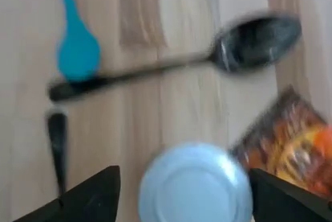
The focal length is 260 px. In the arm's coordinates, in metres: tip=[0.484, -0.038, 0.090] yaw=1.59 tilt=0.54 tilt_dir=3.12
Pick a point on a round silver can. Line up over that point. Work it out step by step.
Round silver can: at (195, 200)
Going straight down, the gripper lands at: (186, 179)
Offset right in the image ~ 0.002 m
Offset up in the image ~ -0.008 m
Image right, in the arm's axes = (cos(yaw), sin(yaw)) = (cos(1.59), sin(1.59)) = (-0.019, 1.000)
Image up, in the arm's axes = (-sin(yaw), cos(yaw)) = (-1.000, -0.019)
Move = offset right * image right + offset up * image up = 0.002 * (-0.019, 1.000) + (-0.008) * (-1.000, -0.019) = (0.008, 0.002) m
Target = tip + move = (0.484, -0.038) + (0.008, 0.002) = (0.492, -0.036) m
Length of the move = sqrt(0.008**2 + 0.002**2) = 0.008 m
Already lined up (within 0.02 m)? 0.008 < 0.02, so yes
